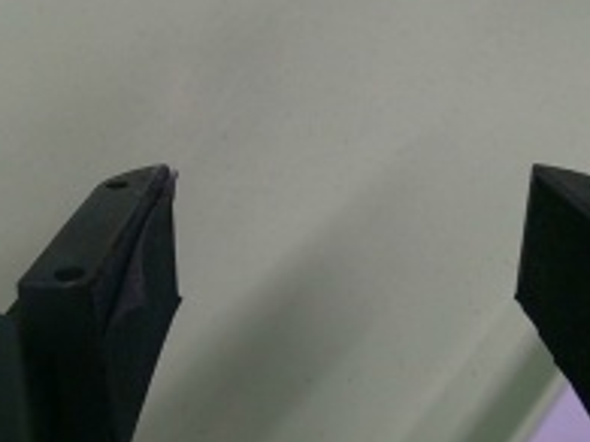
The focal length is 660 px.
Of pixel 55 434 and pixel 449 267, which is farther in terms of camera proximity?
pixel 449 267

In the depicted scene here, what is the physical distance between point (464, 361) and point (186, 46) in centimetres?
9.9

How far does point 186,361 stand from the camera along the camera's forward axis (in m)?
0.14

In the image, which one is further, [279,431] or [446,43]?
[446,43]

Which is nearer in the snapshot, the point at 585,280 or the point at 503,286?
the point at 585,280

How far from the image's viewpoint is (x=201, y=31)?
0.526 ft

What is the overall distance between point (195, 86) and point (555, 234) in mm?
94

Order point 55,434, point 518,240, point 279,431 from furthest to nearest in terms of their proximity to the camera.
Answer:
point 518,240 > point 279,431 > point 55,434

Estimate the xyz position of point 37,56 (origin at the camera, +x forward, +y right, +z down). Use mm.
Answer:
(151, -60, -39)

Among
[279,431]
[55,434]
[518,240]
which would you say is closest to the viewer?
[55,434]

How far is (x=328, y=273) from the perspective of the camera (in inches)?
5.92

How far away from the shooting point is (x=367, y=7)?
170mm

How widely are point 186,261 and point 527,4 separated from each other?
0.12m

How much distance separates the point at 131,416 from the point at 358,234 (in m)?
0.08

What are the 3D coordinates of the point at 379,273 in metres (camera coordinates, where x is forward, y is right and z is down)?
(0.152, 0.019, 0.012)

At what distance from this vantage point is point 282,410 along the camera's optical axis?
0.14 metres

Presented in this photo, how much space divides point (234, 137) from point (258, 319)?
4.3 cm

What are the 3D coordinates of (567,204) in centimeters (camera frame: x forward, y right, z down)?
(8.9, 3.7, -0.2)

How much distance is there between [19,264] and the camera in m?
0.14

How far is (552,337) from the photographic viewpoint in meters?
0.10

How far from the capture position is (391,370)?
14.7cm

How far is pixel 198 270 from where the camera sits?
0.15 meters

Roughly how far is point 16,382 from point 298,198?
97mm
